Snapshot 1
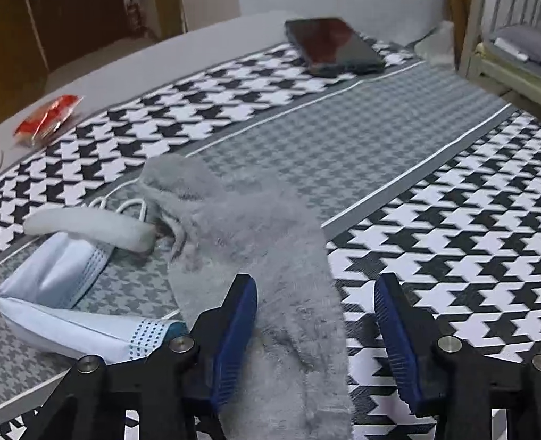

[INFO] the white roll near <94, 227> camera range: 163 mm
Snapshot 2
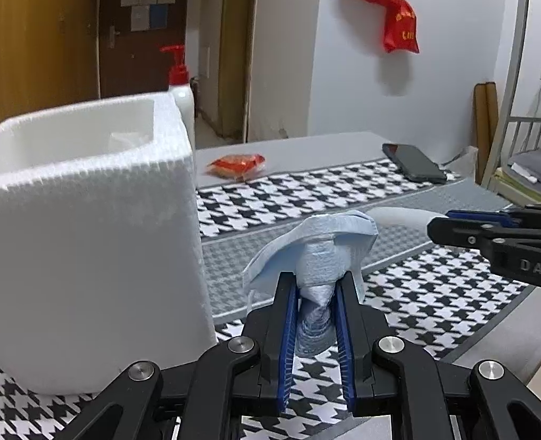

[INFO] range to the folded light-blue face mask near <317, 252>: 111 mm
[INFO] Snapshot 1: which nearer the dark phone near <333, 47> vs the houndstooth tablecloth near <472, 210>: the houndstooth tablecloth
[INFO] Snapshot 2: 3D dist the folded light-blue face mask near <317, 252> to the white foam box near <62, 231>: 114 mm
